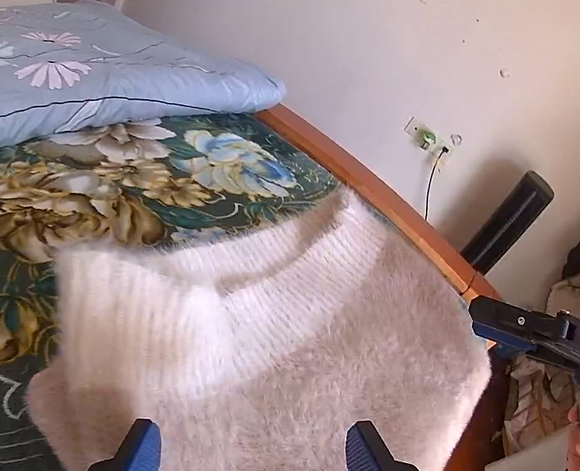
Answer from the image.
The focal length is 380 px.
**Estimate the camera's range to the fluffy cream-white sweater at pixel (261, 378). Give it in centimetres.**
19

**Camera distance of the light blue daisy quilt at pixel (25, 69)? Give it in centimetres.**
43

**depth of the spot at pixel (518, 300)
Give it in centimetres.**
154

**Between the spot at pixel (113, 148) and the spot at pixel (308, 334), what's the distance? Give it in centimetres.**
41

